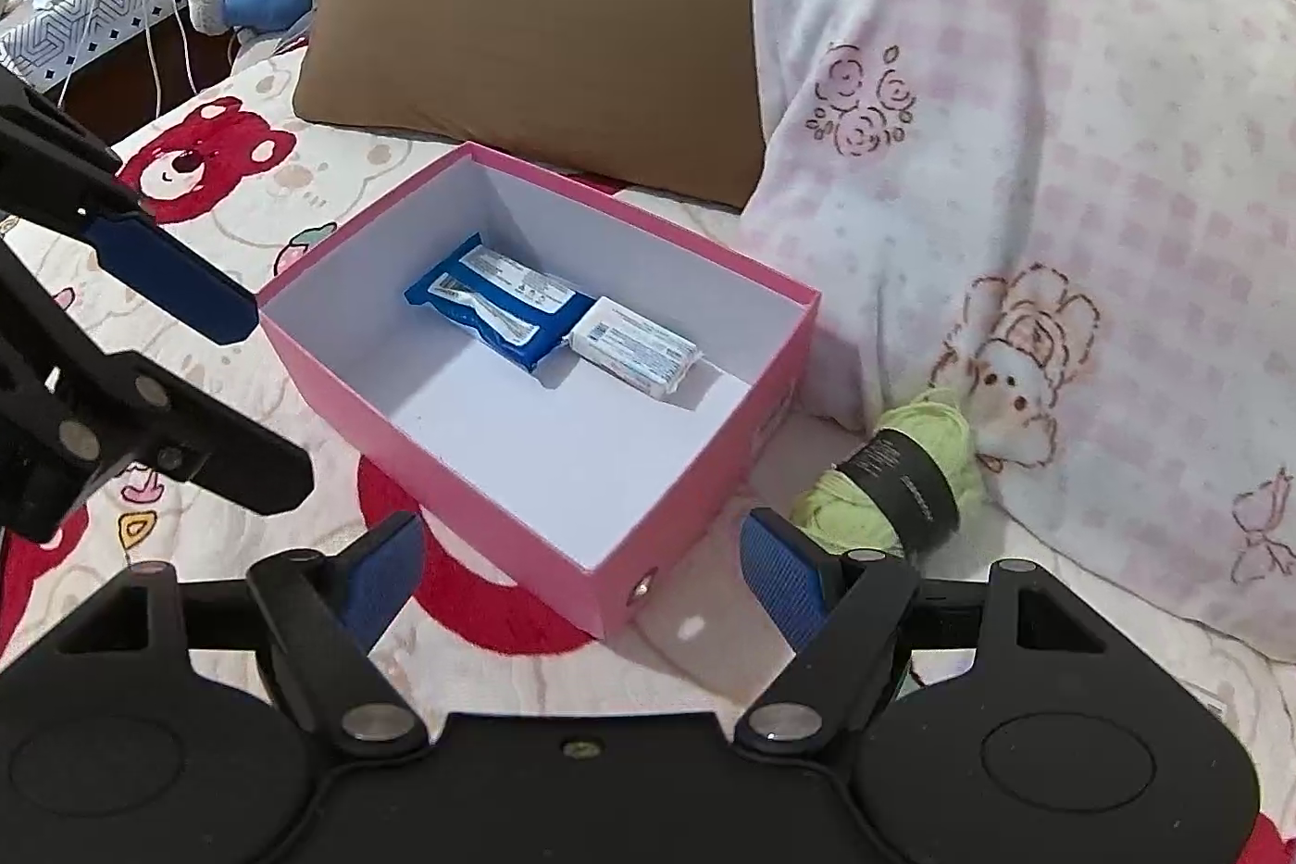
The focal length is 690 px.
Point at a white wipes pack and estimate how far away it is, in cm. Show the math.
Location: (632, 356)
Endpoints: (582, 319), (685, 377)
Apparent span = √((685 − 582)² + (377 − 319)²) = 118 px
Actual span ≈ 8.3 cm
Distance from the camera = focal length × actual span / apparent span = 690 × 8.3 / 118 = 48.5 cm
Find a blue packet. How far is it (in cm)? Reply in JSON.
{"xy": [498, 306], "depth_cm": 50.0}
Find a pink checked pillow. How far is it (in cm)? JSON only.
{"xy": [1049, 208], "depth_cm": 32.1}
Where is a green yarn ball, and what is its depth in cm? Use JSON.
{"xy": [891, 477], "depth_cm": 33.4}
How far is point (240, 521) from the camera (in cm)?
41.7
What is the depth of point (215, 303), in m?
0.171
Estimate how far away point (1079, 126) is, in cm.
29.4
